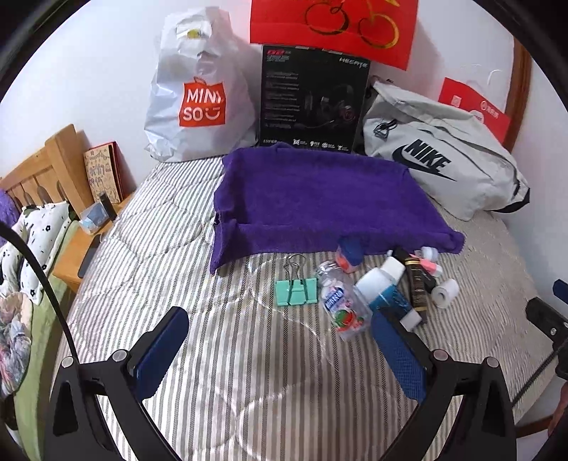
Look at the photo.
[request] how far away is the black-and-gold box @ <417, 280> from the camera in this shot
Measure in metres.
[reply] 0.215 metres
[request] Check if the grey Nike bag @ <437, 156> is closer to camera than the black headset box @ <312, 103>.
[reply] Yes
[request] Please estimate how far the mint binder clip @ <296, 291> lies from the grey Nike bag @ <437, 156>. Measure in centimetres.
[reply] 37.2 centimetres
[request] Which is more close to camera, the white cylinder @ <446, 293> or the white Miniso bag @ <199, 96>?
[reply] The white cylinder
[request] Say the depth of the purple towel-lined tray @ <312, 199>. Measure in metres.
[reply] 0.328 metres
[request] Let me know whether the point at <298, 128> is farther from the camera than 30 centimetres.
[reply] Yes
